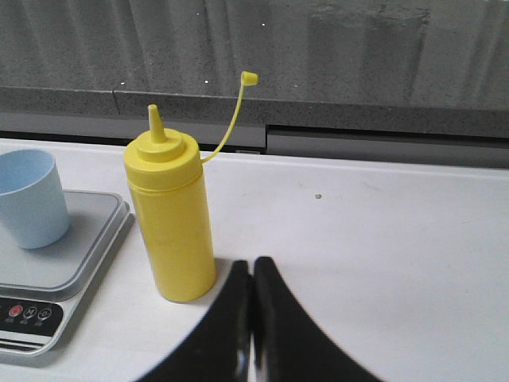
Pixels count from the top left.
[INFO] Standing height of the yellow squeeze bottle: 17.8 cm
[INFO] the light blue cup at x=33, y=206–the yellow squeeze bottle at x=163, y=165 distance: 15.7 cm
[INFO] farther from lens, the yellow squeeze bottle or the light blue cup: the light blue cup
